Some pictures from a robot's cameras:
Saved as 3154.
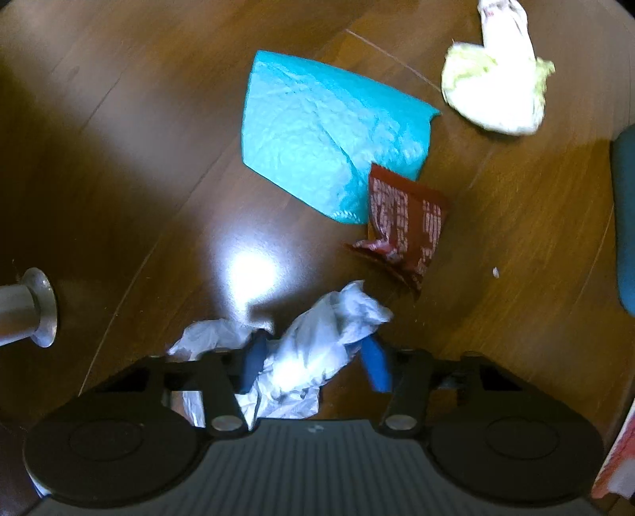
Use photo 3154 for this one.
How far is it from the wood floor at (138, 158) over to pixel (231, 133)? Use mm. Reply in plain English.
approx 77 mm
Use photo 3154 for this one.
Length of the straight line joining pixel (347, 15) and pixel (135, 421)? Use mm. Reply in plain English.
About 276 mm apart.
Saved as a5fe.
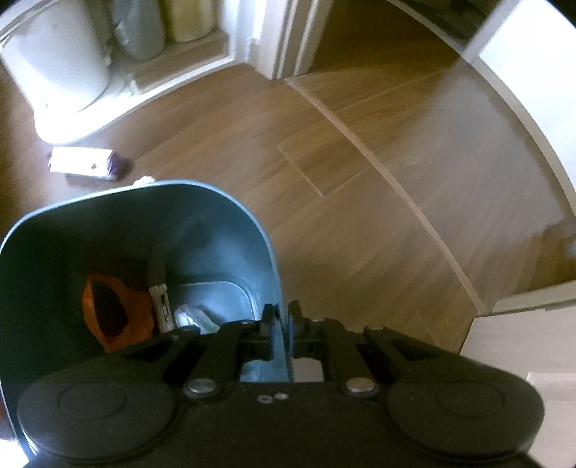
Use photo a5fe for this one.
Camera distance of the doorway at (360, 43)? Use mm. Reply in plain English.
Close to 571 mm.
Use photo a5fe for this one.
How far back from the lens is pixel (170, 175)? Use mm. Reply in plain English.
Roughly 429 mm.
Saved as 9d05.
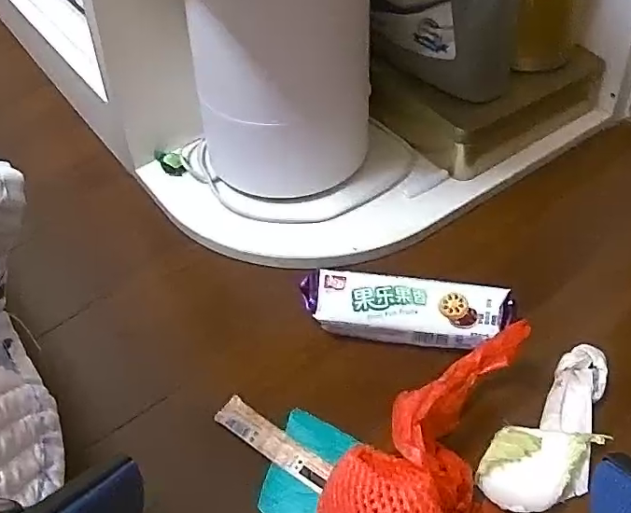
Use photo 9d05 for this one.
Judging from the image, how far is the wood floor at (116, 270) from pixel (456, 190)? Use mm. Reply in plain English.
I get 372 mm.
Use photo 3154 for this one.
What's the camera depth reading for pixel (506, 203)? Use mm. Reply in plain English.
Roughly 185 mm from the viewpoint.
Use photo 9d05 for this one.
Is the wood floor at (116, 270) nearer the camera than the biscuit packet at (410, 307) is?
no
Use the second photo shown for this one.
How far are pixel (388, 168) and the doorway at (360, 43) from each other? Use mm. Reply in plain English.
About 469 mm, straight-line.
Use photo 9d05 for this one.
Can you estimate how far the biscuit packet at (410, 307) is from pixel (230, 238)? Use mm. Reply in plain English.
They're about 217 mm apart.
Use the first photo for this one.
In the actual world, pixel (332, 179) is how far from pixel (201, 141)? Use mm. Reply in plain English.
Roughly 99 mm in a straight line.
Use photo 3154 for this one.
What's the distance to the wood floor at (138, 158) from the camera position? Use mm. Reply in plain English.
Close to 190 mm.
